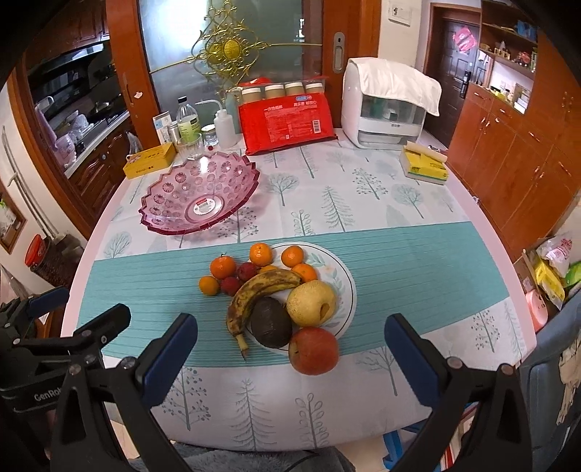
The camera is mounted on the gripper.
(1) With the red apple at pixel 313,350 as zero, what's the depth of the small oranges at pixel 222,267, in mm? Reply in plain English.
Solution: by 97 millimeters
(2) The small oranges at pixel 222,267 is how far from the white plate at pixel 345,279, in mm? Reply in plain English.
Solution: Roughly 207 millimeters in a straight line.
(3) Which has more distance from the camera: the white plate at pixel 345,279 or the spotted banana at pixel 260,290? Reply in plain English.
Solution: It would be the white plate.
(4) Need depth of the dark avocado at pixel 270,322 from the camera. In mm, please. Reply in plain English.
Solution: Looks like 285 millimeters.
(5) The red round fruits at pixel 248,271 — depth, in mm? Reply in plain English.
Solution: Roughly 355 millimeters.
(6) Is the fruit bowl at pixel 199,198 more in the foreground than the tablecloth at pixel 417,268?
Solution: no
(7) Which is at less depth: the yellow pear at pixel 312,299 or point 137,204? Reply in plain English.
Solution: The yellow pear at pixel 312,299 sits closer.
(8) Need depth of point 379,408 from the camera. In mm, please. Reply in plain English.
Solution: Roughly 243 millimeters.
